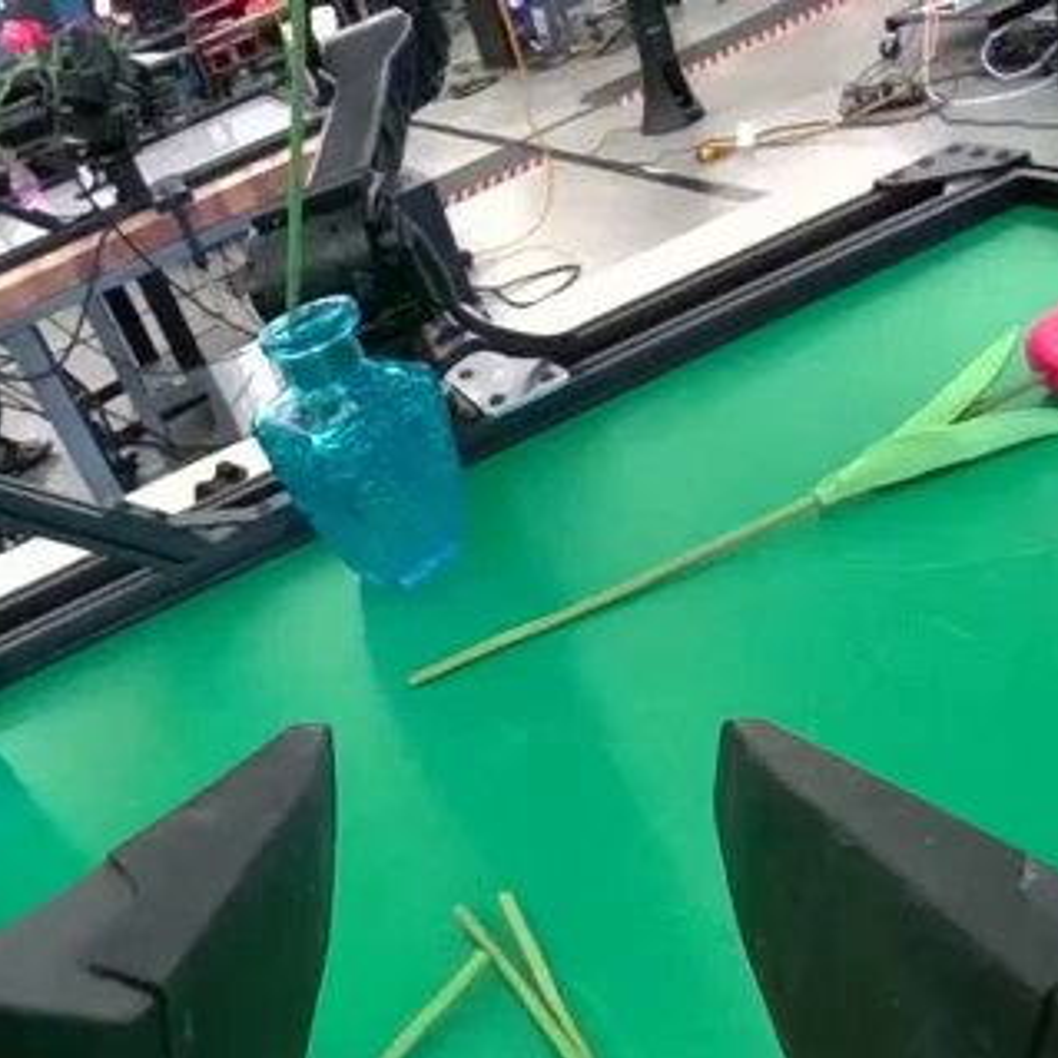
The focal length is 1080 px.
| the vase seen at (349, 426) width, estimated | 8.3 cm |
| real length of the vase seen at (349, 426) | 13.3 cm |
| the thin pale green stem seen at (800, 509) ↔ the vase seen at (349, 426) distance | 18.9 cm |
